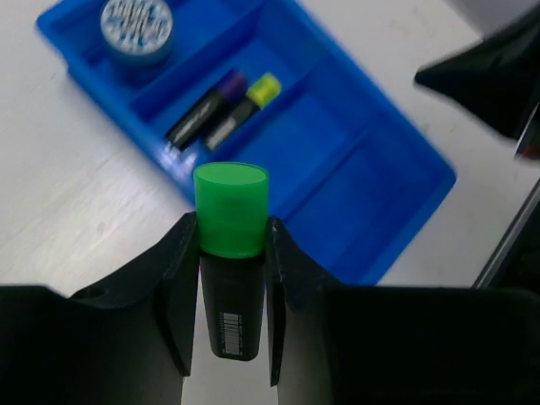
The span of the green cap from edge to edge is 1.0 inches.
From the camera's viewpoint, the farther of the green cap and the purple-ended is the purple-ended.
